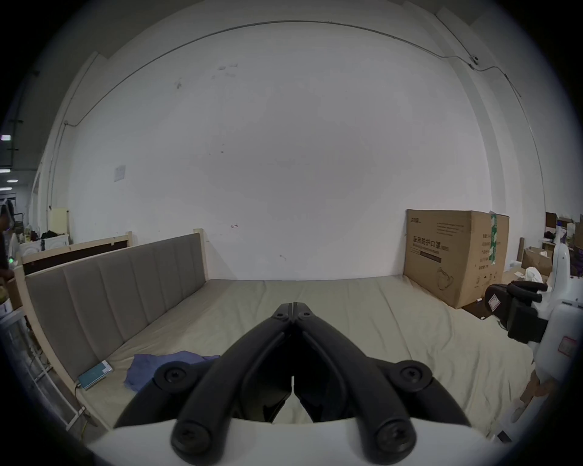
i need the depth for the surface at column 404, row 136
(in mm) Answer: ~1018 millimetres
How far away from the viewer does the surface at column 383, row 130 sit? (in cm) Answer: ~102.5 centimetres
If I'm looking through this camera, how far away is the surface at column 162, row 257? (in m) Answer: ~0.706 metres
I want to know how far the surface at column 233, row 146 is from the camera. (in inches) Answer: ~42.9 inches
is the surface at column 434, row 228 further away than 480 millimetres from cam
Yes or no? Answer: yes
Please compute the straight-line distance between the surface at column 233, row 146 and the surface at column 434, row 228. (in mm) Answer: ~1425 millimetres
